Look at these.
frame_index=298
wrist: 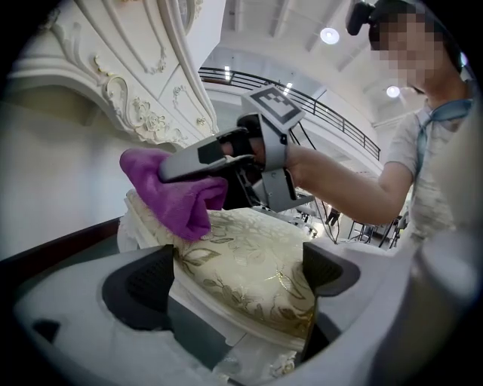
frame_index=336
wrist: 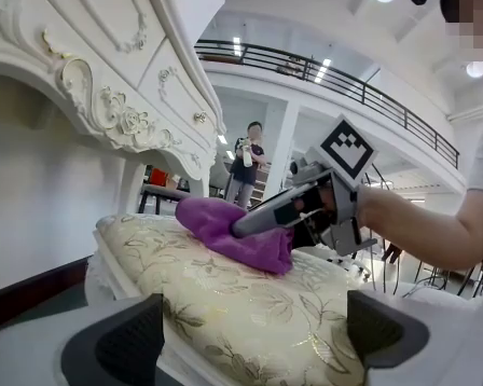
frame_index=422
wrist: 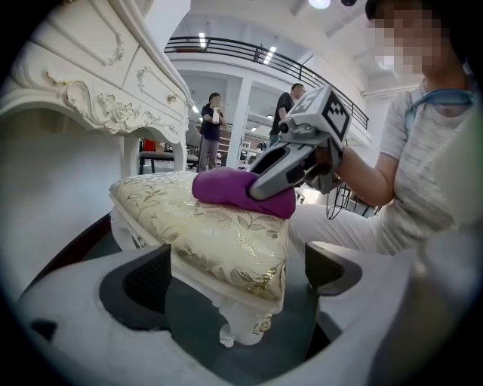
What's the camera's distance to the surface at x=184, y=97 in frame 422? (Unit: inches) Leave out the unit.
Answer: 15.1
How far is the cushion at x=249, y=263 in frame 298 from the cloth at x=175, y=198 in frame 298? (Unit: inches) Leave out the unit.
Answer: 3.6
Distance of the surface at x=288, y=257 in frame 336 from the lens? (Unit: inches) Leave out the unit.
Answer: 6.4
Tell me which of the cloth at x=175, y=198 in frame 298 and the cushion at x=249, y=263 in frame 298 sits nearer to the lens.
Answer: cushion
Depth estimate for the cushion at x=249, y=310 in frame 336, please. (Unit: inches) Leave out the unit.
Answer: 3.1
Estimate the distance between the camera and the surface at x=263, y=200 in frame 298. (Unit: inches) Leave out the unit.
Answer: 5.4
